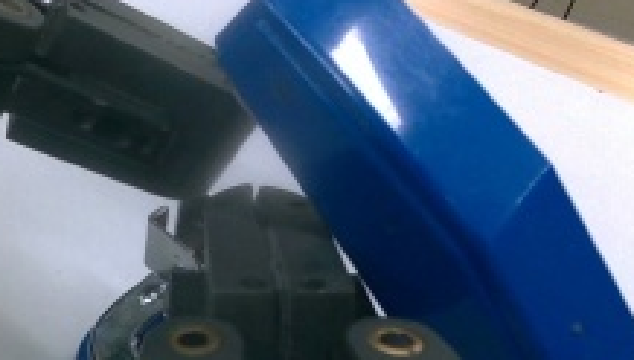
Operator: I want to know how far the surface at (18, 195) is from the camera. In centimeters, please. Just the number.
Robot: 16.8
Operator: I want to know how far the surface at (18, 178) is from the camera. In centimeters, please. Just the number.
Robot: 17.2
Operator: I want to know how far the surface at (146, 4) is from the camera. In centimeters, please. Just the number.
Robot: 26.1
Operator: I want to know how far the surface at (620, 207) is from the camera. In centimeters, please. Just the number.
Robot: 21.4
